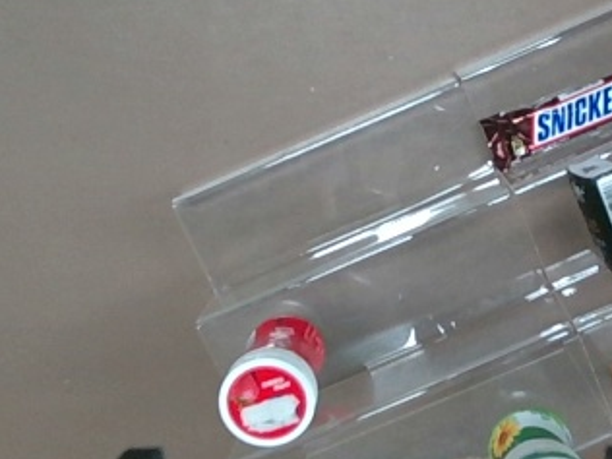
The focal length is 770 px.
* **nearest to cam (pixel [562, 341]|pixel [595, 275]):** Pixel [562, 341].
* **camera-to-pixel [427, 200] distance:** 56.9 centimeters.
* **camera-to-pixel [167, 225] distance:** 59.5 centimeters.
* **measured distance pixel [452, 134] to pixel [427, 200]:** 5.3 centimeters.
